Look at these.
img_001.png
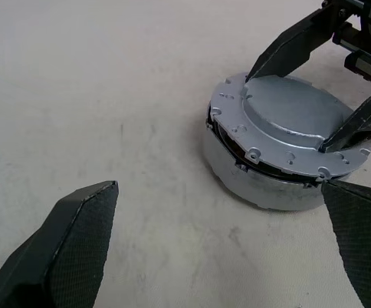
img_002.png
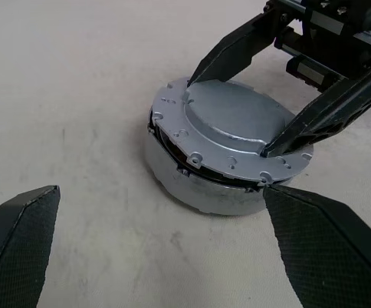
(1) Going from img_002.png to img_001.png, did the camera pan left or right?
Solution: left
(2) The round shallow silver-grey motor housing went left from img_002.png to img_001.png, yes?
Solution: no
